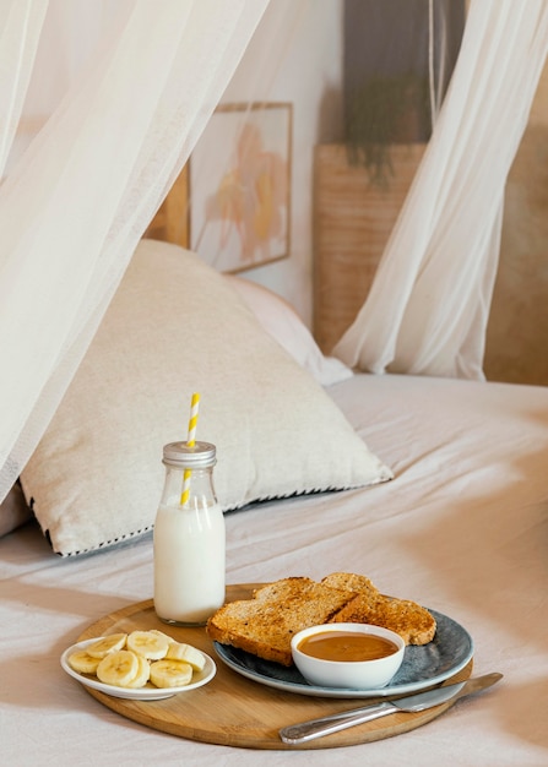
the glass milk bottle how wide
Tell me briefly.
The glass milk bottle is approximately 0.06m in width.
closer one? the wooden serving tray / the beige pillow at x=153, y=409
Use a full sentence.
Weighing the wooden serving tray against the beige pillow at x=153, y=409 for camera distance, the nearer is the wooden serving tray.
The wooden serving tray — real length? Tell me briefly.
The estimated length of the wooden serving tray is 0.29m.
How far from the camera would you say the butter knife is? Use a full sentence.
The butter knife has a depth from the camera of 1.38m.
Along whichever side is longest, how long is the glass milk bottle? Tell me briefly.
Along its longest axis, the glass milk bottle measures 0.15m.
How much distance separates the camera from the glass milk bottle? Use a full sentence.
The glass milk bottle appears at a camera distance of 1.53m.
